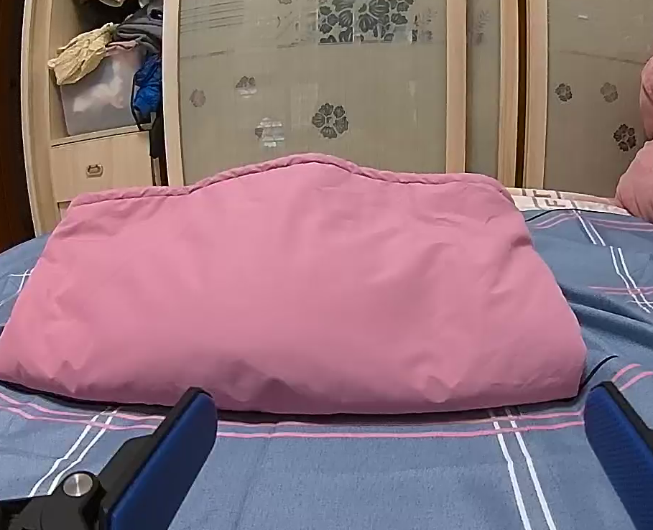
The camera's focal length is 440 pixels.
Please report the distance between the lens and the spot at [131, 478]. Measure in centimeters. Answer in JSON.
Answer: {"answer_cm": 7.7}
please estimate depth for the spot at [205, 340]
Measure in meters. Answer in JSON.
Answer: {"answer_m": 0.311}
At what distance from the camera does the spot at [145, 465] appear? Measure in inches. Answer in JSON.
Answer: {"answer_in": 3.2}
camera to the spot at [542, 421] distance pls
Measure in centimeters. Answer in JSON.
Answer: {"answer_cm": 28.5}
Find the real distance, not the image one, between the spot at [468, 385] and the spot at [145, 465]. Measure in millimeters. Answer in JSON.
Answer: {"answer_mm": 256}
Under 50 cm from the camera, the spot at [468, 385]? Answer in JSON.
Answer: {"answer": true}
